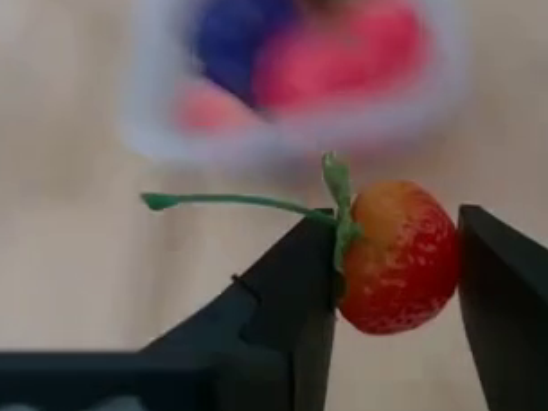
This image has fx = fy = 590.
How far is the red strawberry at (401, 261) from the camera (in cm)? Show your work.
Real size ≈ 2.6 cm
Opposite edges: (396, 333), (408, 181)
Size in the image = sqrt((408 - 396)^2 + (333 - 181)^2) = 152 px
Depth = focal length * real size / size in the image = 590 * 2.6 / 152 = 10.1 cm
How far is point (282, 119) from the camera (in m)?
0.20
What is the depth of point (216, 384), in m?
0.04
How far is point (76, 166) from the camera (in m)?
0.26
